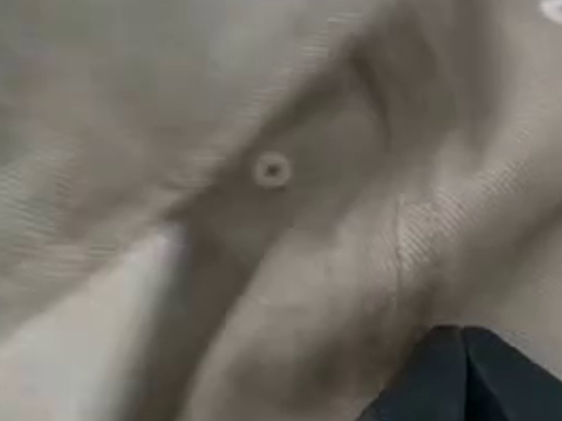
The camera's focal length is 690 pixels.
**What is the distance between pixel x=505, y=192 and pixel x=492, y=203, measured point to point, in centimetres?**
Approximately 0.3 cm.

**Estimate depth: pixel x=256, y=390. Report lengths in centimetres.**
Approximately 11.6 cm.

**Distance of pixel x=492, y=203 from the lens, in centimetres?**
Approximately 11.2 cm.

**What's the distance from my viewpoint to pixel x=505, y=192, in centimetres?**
Approximately 11.2 cm.

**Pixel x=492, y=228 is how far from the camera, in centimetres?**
Approximately 11.2 cm.

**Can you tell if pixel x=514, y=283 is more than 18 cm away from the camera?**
No.

